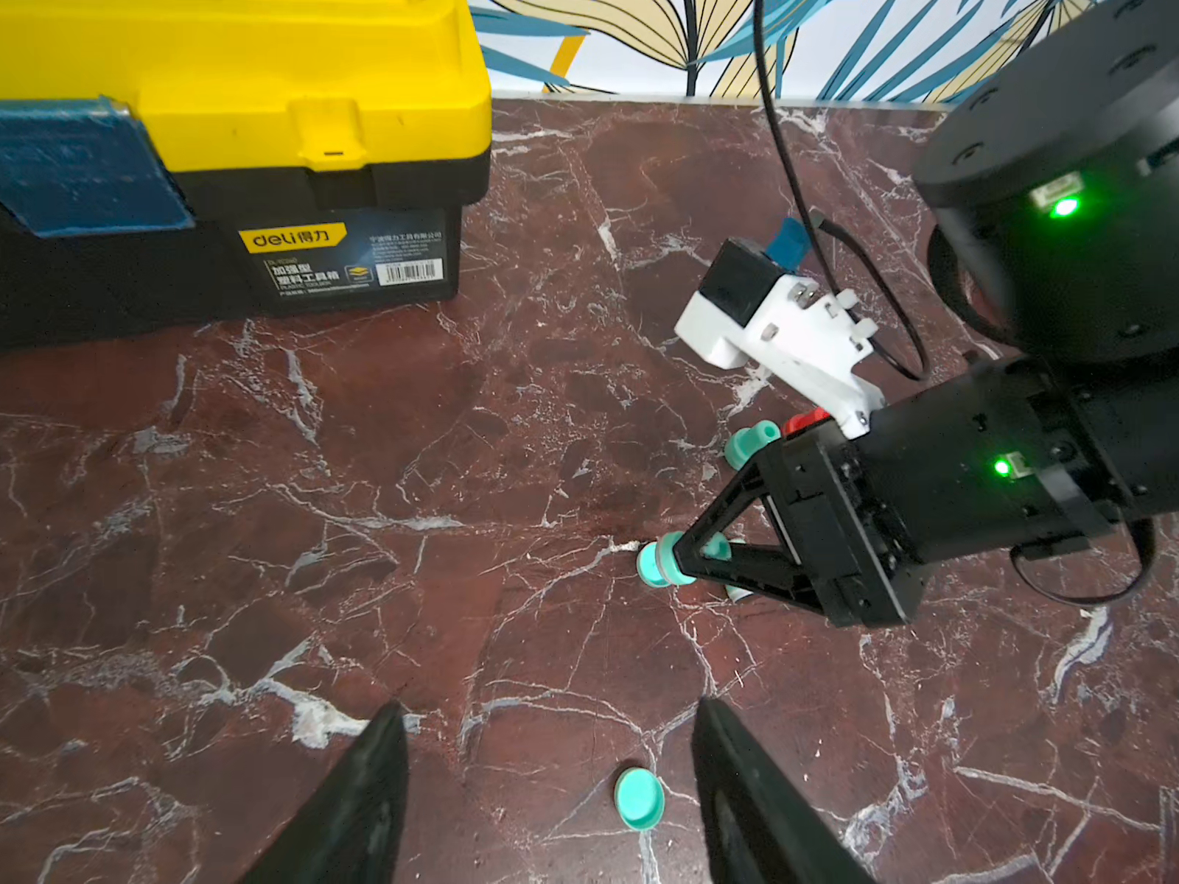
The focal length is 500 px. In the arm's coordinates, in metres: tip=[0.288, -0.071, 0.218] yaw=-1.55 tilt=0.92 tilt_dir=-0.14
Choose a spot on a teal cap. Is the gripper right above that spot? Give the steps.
Teal cap: pixel (638, 787)
Going straight down, the gripper lands at: (478, 699)
Offset right in the picture ≈ 0.090 m
Offset up in the picture ≈ -0.041 m
Picture right, in the arm's axes = (cos(yaw), sin(yaw)) = (cos(-1.55), sin(-1.55)) = (0.021, -1.000)
Picture up, in the arm's axes = (-sin(yaw), cos(yaw)) = (1.000, 0.021)
Move = offset right * picture right + offset up * picture up = 0.090 * (0.021, -1.000) + (-0.041) * (1.000, 0.021) = (-0.039, -0.091) m
Goal = tip + move = (0.288, -0.071) + (-0.039, -0.091) = (0.249, -0.162) m
Length of the move = sqrt((-0.039)^2 + (-0.091)^2) = 0.099 m
Lined up (within 0.02 m)? 0.099 >= 0.02, so no
